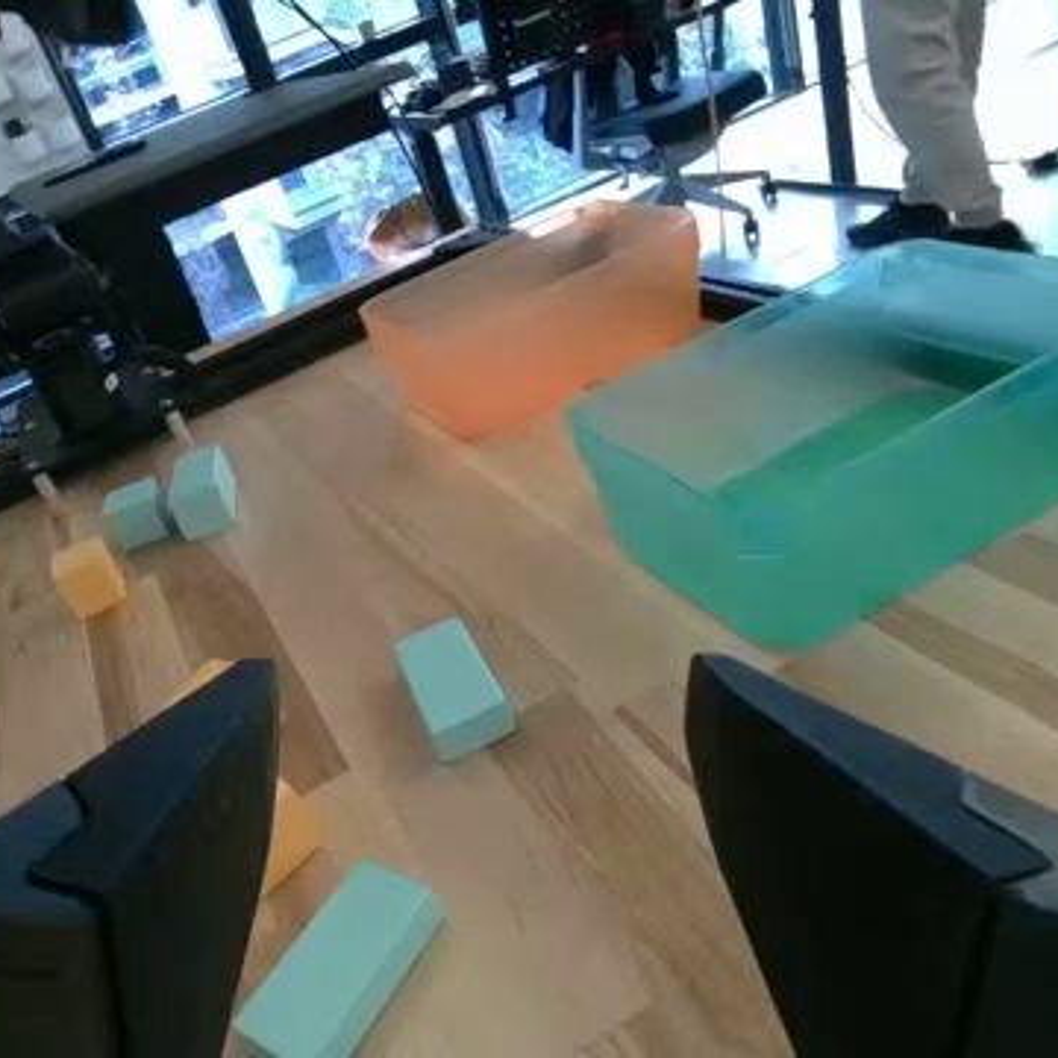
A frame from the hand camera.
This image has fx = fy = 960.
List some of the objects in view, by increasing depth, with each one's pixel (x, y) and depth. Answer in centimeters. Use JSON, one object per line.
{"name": "light green block", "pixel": [324, 994], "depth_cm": 26.3}
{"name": "light green block", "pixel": [462, 709], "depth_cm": 34.2}
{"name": "orange block", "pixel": [86, 574], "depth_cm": 51.7}
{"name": "orange plastic bin", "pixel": [506, 333], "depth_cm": 51.9}
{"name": "light green block", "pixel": [204, 486], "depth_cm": 55.2}
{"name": "light green block", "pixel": [133, 515], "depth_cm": 57.6}
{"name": "office chair", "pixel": [659, 139], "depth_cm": 320.8}

